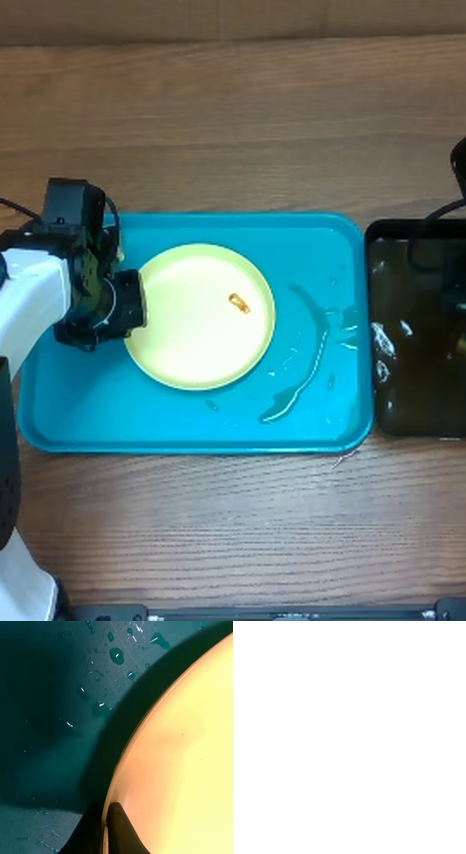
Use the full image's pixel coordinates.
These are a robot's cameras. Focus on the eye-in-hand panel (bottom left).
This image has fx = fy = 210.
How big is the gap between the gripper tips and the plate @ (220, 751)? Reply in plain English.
It measures 6.5 cm.
